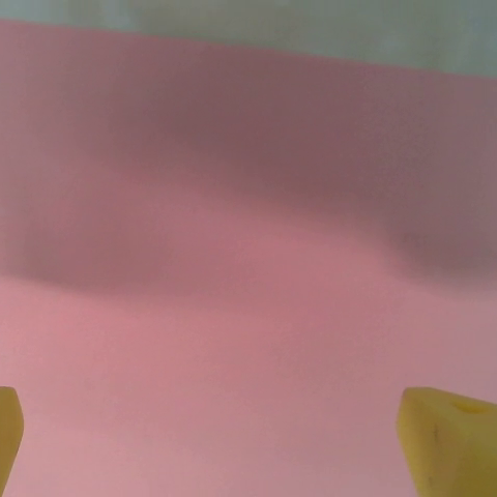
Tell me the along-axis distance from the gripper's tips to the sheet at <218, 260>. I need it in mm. The sheet at <218, 260> is 33 millimetres ahead.
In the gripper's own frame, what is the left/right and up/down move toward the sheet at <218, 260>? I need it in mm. Move 2 millimetres right and 21 millimetres up.
